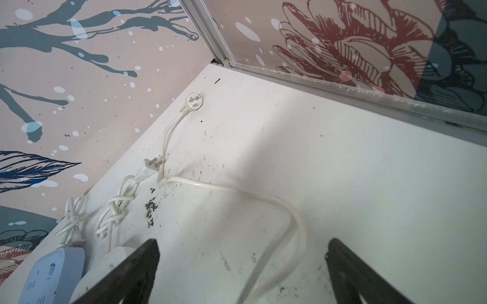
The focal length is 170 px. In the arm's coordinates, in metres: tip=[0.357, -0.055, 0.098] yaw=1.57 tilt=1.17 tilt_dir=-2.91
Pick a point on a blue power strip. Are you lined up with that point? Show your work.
Blue power strip: pixel (54, 274)
Going straight down, the gripper lands at: (286, 262)
Offset right in the image ≈ -0.326 m
Offset up in the image ≈ 0.001 m
Image right, in the arm's axes = (cos(yaw), sin(yaw)) = (cos(1.57), sin(1.57)) = (0.001, 1.000)
Image up, in the arm's axes = (-sin(yaw), cos(yaw)) = (-1.000, 0.001)
Move = offset right × image right + offset up × image up = -0.326 × (0.001, 1.000) + 0.001 × (-1.000, 0.001) = (-0.001, -0.326) m
Target = tip + move = (0.357, -0.055) + (-0.001, -0.326) = (0.356, -0.381) m
Length of the move = √((-0.001)² + (-0.326)²) = 0.326 m
Lined up (within 0.02 m)? 0.326 ≥ 0.02, so no
